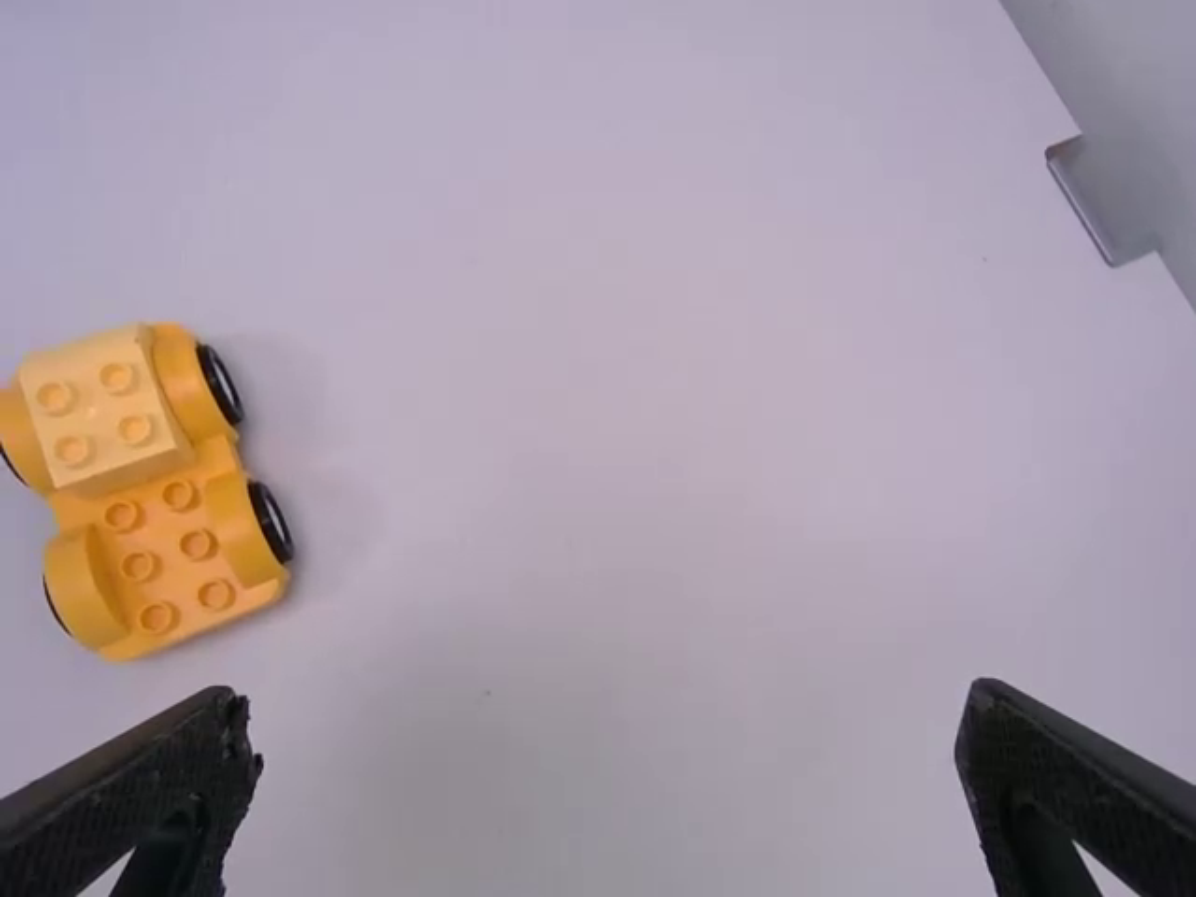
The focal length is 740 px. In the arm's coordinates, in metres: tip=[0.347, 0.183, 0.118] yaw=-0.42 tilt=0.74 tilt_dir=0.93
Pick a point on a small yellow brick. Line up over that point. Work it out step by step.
Small yellow brick: at (109, 434)
Spot straight below the gripper: (513, 686)
Gap right in the picture ≈ -0.115 m
Gap up in the picture ≈ 0.068 m
Picture right, in the arm's axes = (cos(yaw), sin(yaw)) = (cos(-0.42), sin(-0.42)) = (0.913, -0.408)
Picture up, in the arm's axes = (-sin(yaw), cos(yaw)) = (0.408, 0.913)
Move = gap right × picture right + gap up × picture up = -0.115 × (0.913, -0.408) + 0.068 × (0.408, 0.913) = (-0.077, 0.109) m
Goal = tip + move = (0.347, 0.183) + (-0.077, 0.109) = (0.270, 0.292) m
Distance to move = √((-0.077)² + 0.109²) = 0.133 m
Already lined up (within 0.02 m)? 0.133 ≥ 0.02, so no
